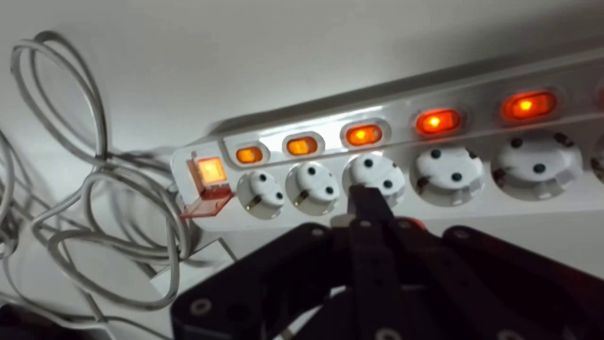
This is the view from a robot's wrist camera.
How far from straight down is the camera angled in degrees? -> 32°
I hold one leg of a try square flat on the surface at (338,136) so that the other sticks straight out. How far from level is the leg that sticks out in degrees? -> 87°
